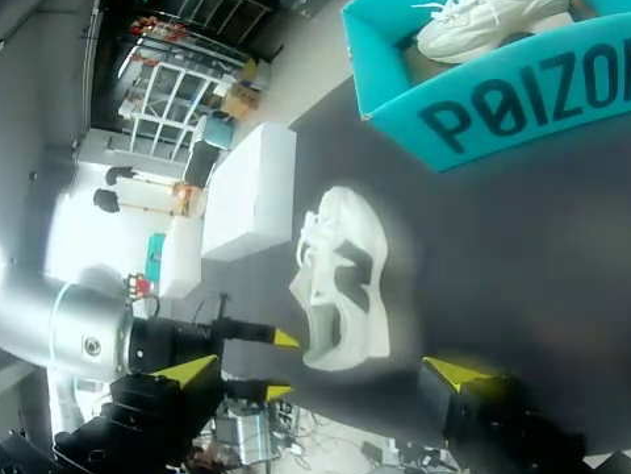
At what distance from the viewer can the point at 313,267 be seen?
370 millimetres

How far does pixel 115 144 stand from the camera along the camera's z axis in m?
3.846

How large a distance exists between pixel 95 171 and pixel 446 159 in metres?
5.273

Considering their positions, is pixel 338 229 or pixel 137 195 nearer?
pixel 338 229

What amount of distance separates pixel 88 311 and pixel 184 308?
128.6cm

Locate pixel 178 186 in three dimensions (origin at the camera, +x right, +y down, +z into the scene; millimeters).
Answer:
(-2480, -951, 4544)

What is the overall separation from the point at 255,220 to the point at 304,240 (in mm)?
196

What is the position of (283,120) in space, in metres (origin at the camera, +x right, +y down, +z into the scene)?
(-0.309, -1.109, 2.470)

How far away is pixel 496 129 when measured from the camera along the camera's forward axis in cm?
25.3

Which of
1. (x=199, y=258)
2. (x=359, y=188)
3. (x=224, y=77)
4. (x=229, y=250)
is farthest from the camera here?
(x=224, y=77)

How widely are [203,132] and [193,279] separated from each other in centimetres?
292.6

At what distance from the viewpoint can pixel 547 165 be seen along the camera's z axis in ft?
0.780

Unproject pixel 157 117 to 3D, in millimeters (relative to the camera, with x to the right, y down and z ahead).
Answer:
(-2347, -1810, 3378)

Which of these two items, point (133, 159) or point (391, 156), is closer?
point (391, 156)

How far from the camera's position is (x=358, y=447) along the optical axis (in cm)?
119.7

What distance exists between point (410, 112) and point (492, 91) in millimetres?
89

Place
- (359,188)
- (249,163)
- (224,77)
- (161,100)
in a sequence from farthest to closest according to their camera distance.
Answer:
(161,100), (224,77), (249,163), (359,188)

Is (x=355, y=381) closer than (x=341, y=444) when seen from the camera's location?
Yes

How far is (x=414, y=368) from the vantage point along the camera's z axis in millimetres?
335

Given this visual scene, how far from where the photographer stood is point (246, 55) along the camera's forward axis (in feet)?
9.852

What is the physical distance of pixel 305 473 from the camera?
1446mm

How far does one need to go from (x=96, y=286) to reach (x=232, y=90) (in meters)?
3.376

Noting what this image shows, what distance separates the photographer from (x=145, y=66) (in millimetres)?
3258
